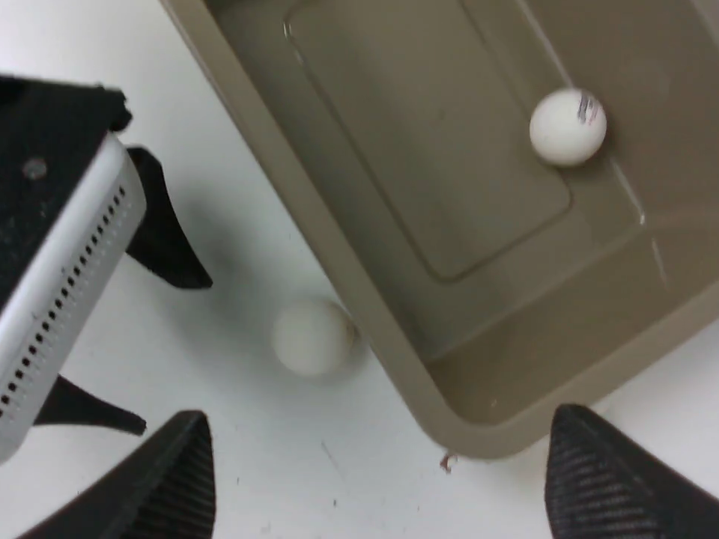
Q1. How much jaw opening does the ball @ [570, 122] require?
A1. About 3.8 centimetres.

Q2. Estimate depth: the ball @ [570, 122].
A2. About 35.1 centimetres.

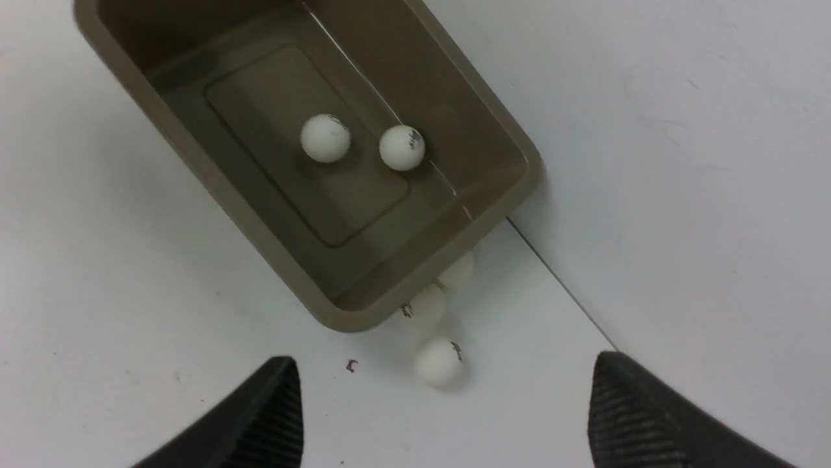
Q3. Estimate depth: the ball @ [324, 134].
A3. About 46.5 centimetres.

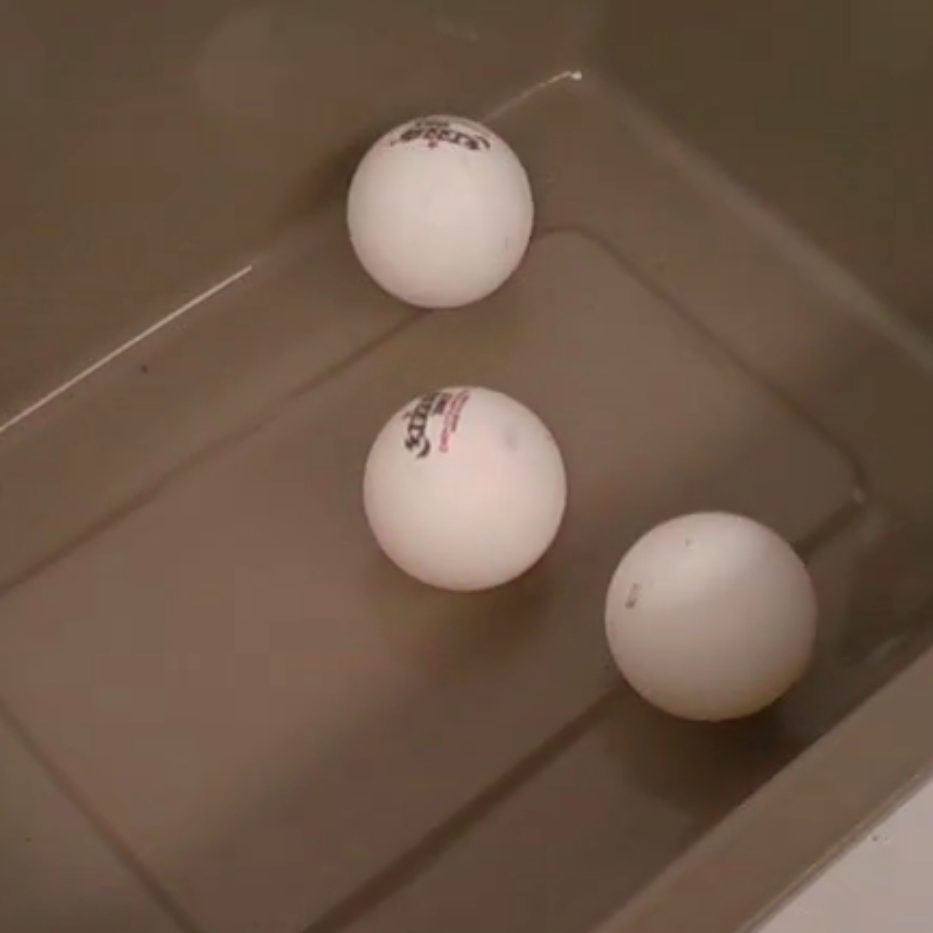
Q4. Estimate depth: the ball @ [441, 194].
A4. About 39.8 centimetres.

